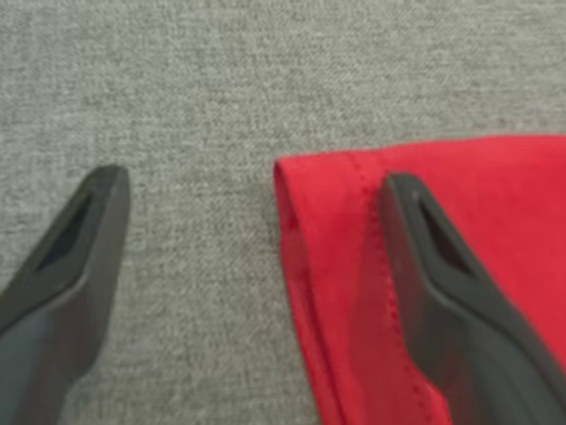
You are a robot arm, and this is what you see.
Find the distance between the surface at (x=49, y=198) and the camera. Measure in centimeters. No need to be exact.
Depth: 10cm.
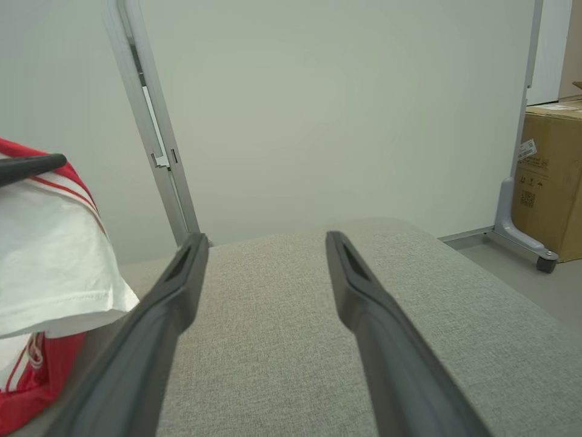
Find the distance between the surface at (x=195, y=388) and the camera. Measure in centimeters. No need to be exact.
Depth: 25cm.
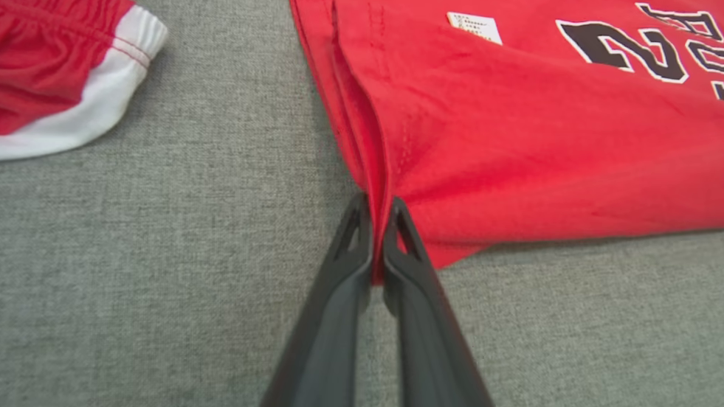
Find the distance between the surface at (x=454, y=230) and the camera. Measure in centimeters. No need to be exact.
Depth: 12cm.
